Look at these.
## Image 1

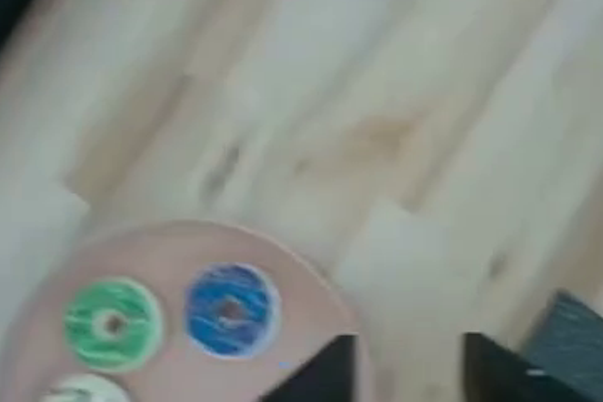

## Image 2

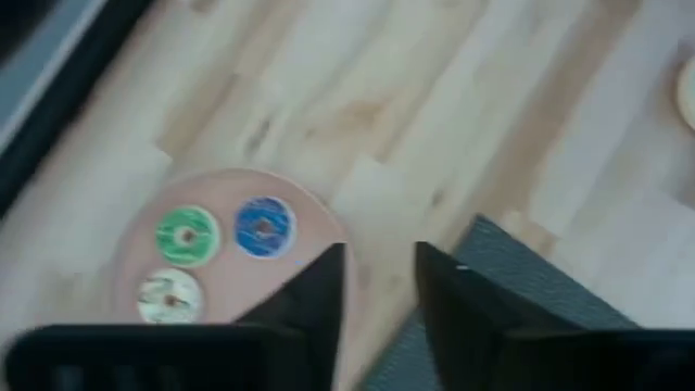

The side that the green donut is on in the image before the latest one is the left.
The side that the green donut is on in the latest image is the left.
